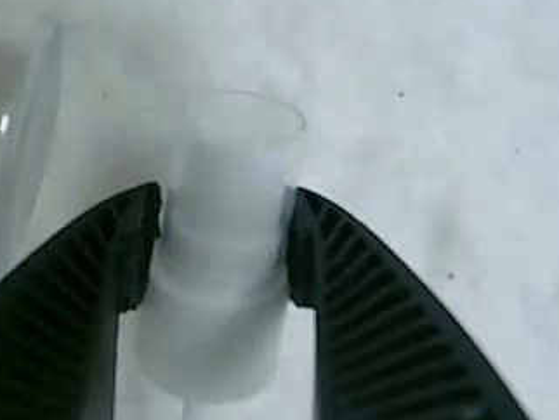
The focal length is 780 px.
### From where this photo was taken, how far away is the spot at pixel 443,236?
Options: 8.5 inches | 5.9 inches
5.9 inches

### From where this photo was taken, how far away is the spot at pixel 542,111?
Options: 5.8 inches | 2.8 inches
5.8 inches

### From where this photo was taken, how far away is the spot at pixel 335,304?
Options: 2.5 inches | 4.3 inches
4.3 inches

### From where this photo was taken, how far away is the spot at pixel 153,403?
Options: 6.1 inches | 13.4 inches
6.1 inches

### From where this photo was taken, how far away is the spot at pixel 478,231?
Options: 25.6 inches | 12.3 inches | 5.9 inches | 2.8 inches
5.9 inches

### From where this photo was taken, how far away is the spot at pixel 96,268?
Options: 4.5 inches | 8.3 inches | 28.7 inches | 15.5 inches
4.5 inches

